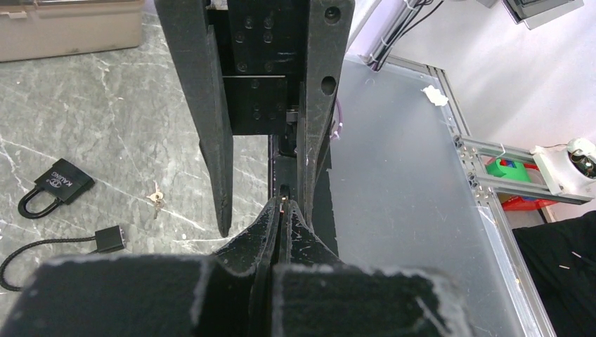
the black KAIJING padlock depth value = 42.9 cm
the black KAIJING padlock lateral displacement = 32.7 cm left
